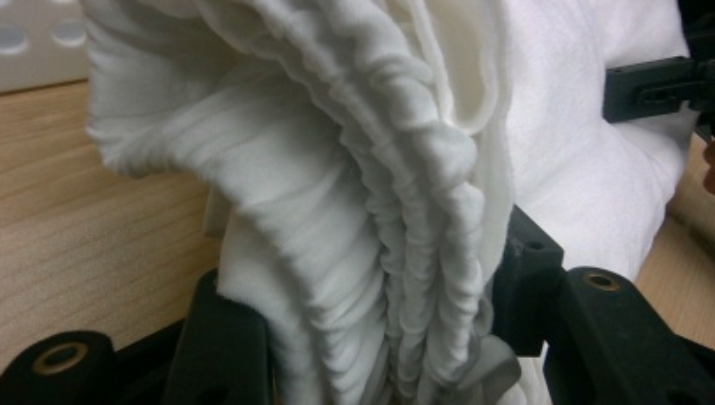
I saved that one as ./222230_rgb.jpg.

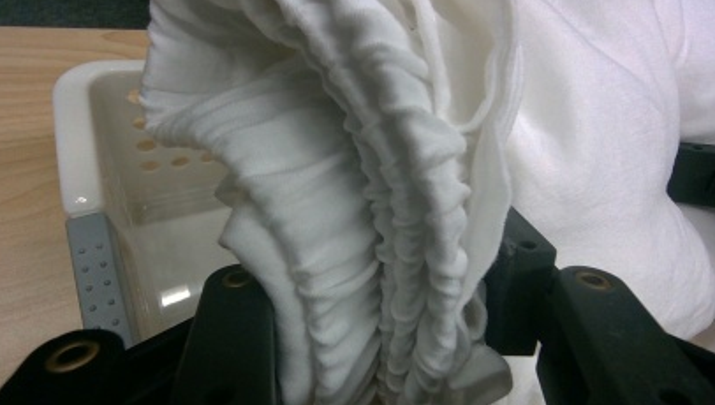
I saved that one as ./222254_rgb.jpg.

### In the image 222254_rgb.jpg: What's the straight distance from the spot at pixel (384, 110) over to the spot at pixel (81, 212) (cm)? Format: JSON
{"estimate_cm": 10.6}

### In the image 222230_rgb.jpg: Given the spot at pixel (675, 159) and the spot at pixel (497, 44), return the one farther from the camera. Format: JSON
{"estimate": "spot at pixel (675, 159)"}

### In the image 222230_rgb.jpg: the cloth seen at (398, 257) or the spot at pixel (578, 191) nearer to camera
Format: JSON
{"estimate": "cloth seen at (398, 257)"}

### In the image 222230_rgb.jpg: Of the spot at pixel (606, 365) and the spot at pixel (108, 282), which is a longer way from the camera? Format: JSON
{"estimate": "spot at pixel (108, 282)"}

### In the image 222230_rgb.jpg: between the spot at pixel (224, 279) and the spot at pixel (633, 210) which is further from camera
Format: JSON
{"estimate": "spot at pixel (633, 210)"}

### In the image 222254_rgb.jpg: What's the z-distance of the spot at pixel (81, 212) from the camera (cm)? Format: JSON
{"estimate_cm": 11.7}

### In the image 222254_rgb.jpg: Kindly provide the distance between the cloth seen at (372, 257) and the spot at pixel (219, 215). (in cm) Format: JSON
{"estimate_cm": 16.3}

